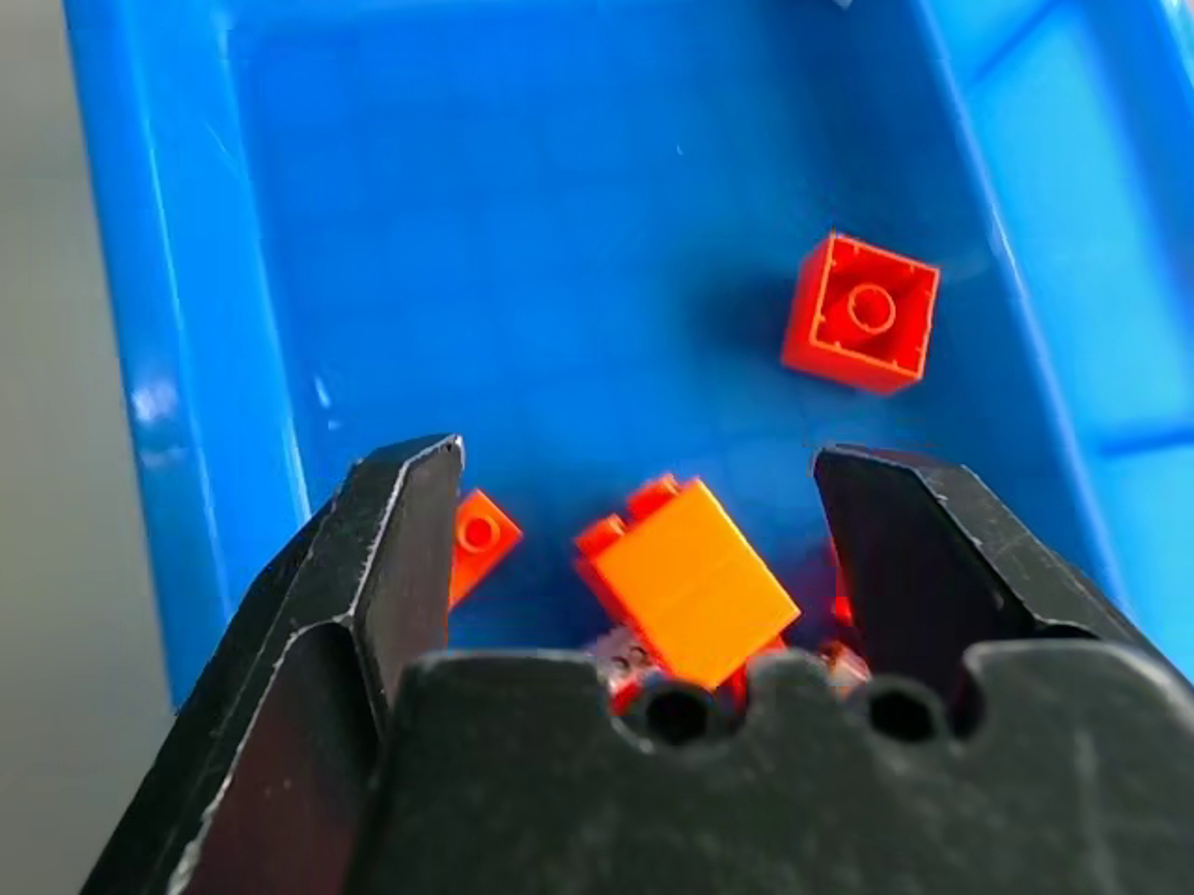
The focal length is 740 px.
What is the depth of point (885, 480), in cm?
8.6
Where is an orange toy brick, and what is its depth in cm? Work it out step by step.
Position in the image: (674, 573)
Opposite edges: (630, 624), (743, 539)
Size in pixels = sqrt((743 - 630)**2 + (624 - 539)**2) = 141 px
Physical size ~ 3.0 cm
Depth = focal length * physical size / size in pixels = 740 * 3.0 / 141 = 15.7 cm
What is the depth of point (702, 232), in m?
0.199
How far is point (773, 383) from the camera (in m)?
0.194
